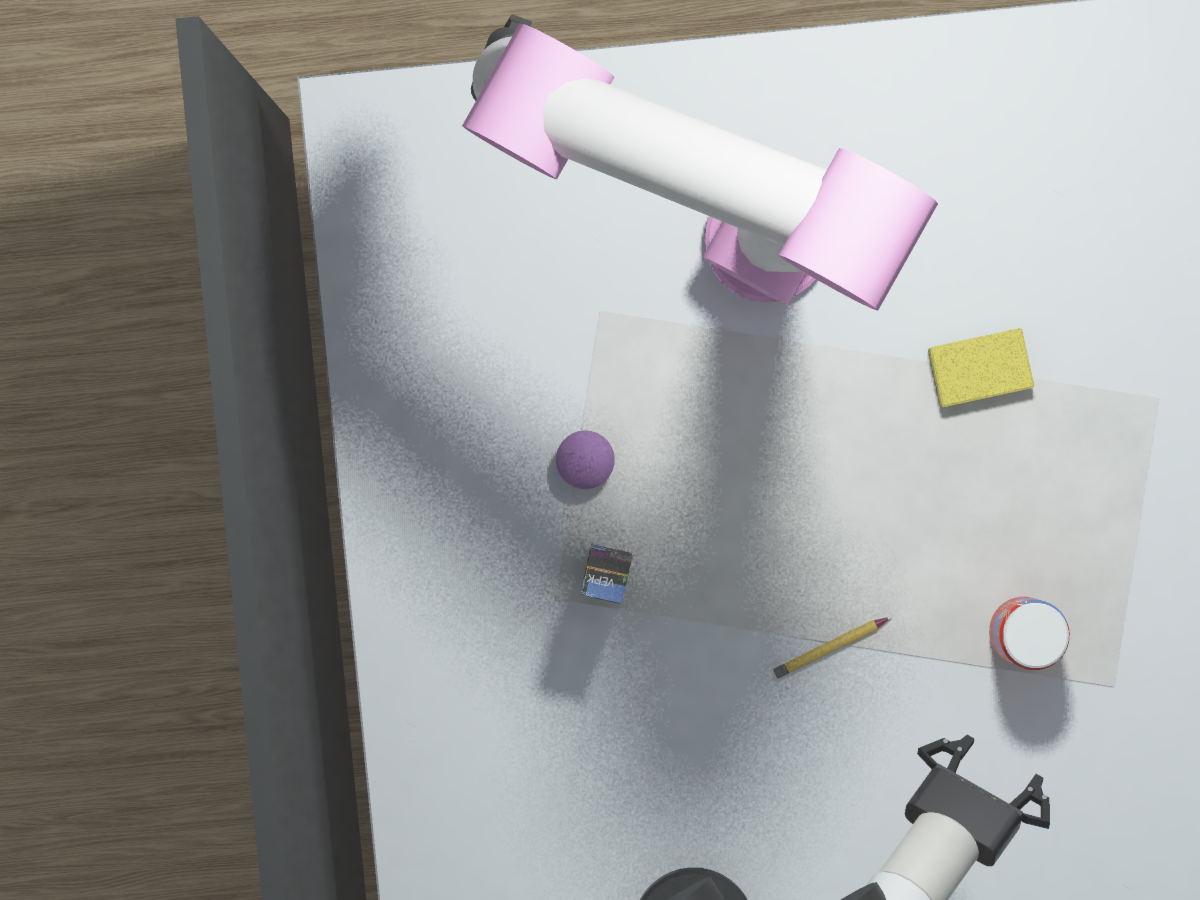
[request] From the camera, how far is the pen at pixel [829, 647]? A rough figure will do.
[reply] 4.8m
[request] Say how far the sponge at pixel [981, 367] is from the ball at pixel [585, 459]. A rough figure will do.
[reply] 0.4m
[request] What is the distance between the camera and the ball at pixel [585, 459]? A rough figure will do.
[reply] 4.7m
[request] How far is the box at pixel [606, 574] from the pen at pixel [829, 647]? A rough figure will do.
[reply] 0.3m
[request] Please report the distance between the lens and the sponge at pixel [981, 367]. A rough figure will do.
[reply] 4.8m
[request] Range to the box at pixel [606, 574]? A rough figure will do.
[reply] 4.6m
